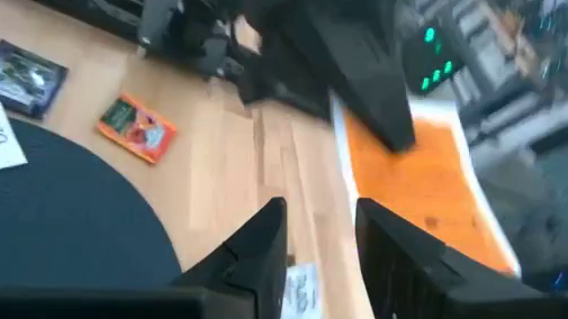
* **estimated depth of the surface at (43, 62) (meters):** 0.382
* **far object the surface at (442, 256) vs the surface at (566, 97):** surface at (566, 97)
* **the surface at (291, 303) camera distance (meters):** 0.351
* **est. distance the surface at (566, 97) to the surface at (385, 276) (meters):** 3.743
